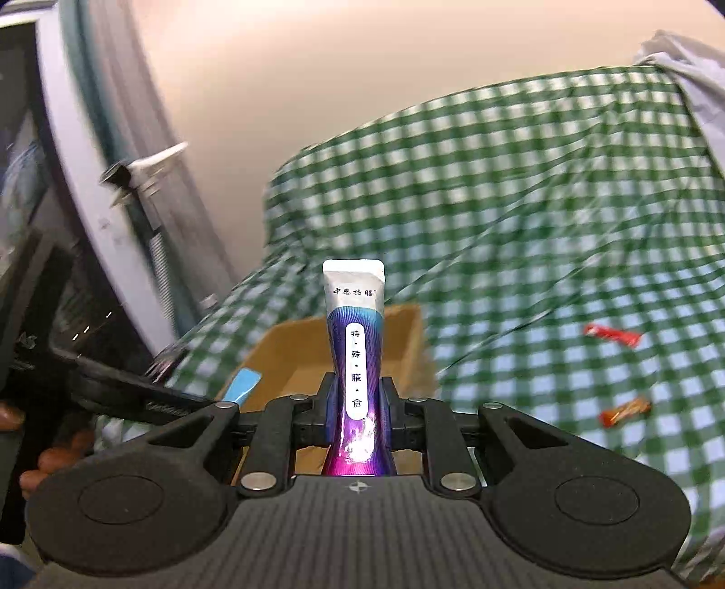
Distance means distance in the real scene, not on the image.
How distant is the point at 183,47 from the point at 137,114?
0.305 meters

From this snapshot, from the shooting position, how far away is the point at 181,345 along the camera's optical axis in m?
0.578

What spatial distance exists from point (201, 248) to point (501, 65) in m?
1.113

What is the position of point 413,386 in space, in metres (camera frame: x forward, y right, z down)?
(0.403, 0.066, 0.101)

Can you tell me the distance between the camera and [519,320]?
575 mm

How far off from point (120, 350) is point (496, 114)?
1816 millimetres

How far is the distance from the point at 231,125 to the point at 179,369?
2.801 ft

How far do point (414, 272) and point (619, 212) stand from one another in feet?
1.619

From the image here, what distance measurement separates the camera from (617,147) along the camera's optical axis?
20.43 inches

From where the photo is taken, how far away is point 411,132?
0.711 meters

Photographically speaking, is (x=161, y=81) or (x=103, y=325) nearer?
(x=161, y=81)

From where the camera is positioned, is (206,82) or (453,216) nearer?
(453,216)

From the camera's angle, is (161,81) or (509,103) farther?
(161,81)

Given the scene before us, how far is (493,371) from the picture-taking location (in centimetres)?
50.3

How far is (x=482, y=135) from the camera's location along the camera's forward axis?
653mm

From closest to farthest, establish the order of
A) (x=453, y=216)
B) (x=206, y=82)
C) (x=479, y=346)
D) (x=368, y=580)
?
(x=368, y=580) < (x=479, y=346) < (x=453, y=216) < (x=206, y=82)

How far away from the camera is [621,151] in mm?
517

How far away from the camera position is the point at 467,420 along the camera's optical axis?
3.53 inches

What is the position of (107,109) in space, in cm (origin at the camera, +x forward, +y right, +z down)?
(75.6, -84.0, -64.8)

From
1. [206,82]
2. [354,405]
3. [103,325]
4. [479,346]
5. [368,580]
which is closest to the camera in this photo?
[368,580]

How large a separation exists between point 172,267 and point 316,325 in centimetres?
65.2

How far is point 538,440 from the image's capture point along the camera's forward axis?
0.073 m

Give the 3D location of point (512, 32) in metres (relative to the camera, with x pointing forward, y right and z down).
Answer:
(0.592, 0.394, -0.695)
